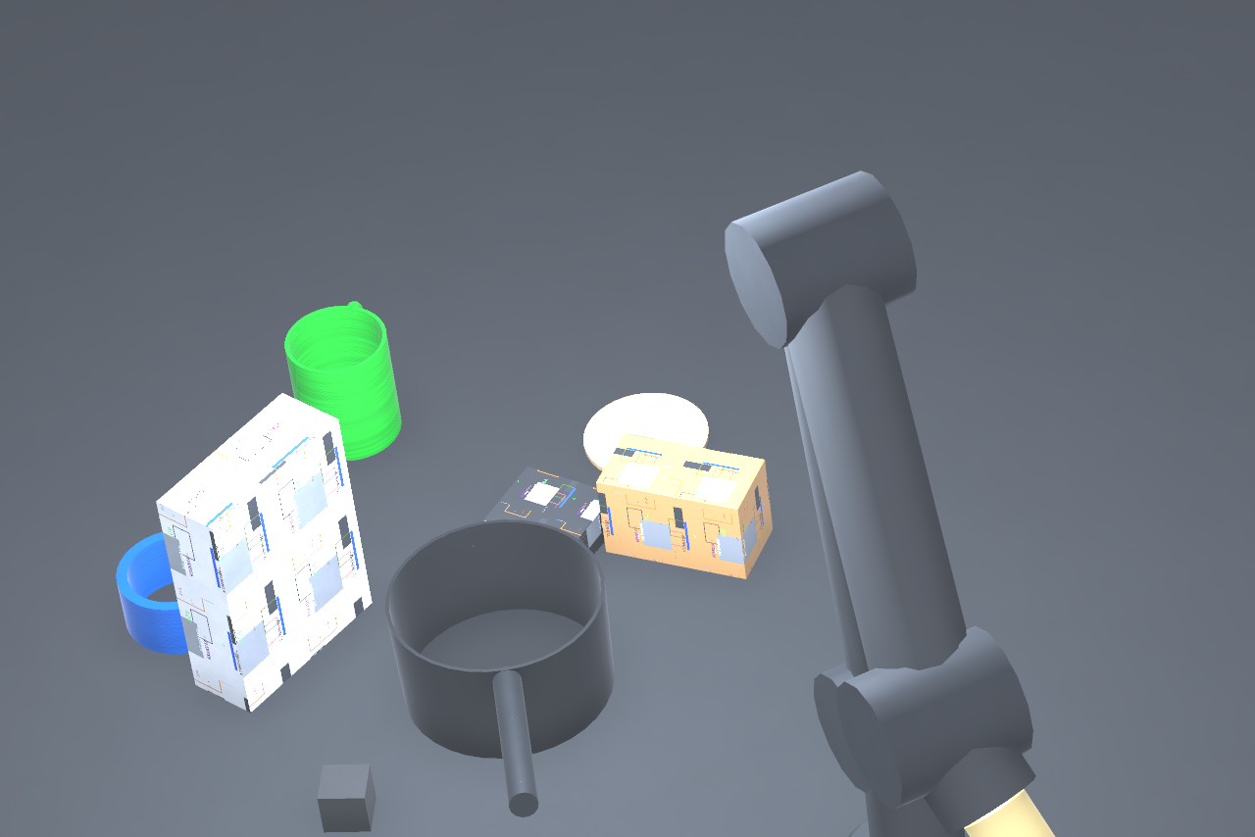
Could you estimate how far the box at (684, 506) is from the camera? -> 4.33 m
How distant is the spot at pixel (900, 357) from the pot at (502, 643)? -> 0.45 m
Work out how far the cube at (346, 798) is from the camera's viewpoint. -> 4.17 m
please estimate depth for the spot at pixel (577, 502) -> 4.39 m
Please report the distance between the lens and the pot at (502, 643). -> 4.33 m
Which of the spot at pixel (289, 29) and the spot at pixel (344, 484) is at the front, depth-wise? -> The spot at pixel (344, 484)
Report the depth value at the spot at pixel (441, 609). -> 4.33 m
